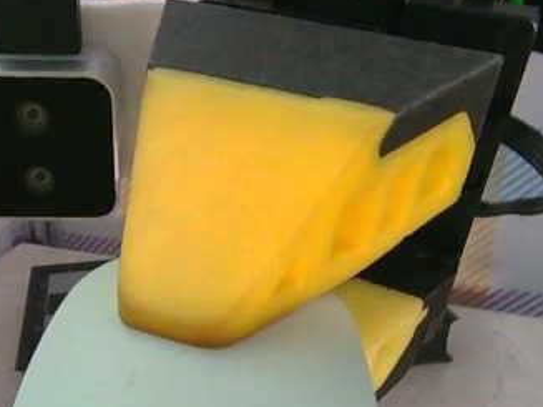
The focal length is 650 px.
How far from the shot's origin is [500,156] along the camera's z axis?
0.682 m

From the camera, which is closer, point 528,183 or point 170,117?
point 170,117

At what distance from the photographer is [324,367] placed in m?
0.081

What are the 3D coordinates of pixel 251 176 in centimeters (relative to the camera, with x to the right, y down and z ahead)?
(-0.3, -0.3, 8.3)

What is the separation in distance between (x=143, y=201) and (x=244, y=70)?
0.024 metres

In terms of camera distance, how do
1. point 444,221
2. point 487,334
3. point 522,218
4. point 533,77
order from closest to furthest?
point 444,221 < point 487,334 < point 533,77 < point 522,218

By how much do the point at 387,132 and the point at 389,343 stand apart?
0.050 m

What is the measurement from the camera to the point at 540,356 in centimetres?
58.0

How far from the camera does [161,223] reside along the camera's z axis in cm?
8.3

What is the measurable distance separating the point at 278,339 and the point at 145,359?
0.057 feet

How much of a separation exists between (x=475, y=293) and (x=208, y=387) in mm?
702

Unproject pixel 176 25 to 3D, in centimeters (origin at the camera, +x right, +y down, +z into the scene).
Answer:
(-1.5, -2.8, 10.5)

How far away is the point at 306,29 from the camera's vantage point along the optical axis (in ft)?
0.356

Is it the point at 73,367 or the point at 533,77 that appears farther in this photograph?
the point at 533,77

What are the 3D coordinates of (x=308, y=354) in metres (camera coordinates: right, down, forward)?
(0.004, 0.019, 0.083)

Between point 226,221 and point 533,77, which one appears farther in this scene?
point 533,77

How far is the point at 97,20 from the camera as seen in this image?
6.30 inches

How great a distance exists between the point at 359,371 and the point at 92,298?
3.6cm

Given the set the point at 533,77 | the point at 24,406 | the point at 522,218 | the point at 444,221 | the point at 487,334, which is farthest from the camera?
the point at 522,218

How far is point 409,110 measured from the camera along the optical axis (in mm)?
88

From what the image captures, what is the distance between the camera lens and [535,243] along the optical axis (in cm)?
70.3

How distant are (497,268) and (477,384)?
0.696 ft

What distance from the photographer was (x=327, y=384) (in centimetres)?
7.9
